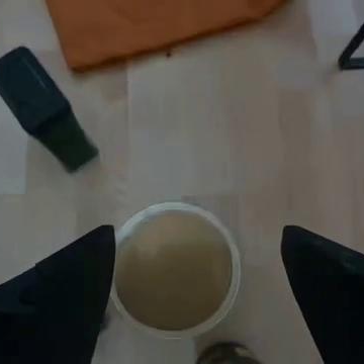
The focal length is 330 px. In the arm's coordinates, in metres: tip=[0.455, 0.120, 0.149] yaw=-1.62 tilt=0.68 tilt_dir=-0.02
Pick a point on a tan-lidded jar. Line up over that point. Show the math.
Tan-lidded jar: at (177, 267)
Going straight down, the gripper lands at: (193, 251)
Gap right in the image ≈ -0.007 m
Gap up in the image ≈ -0.006 m
Image right, in the arm's axes = (cos(yaw), sin(yaw)) = (cos(-1.62), sin(-1.62)) = (-0.049, -0.999)
Image up, in the arm's axes = (-sin(yaw), cos(yaw)) = (0.999, -0.049)
Move = gap right * image right + gap up * image up = -0.007 * (-0.049, -0.999) + (-0.006) * (0.999, -0.049) = (-0.006, 0.007) m
New position = tip + move = (0.455, 0.120) + (-0.006, 0.007) = (0.449, 0.127) m
Length of the move = sqrt((-0.006)^2 + 0.007^2) = 0.009 m
Already lined up (within 0.02 m)? 0.009 < 0.02, so yes
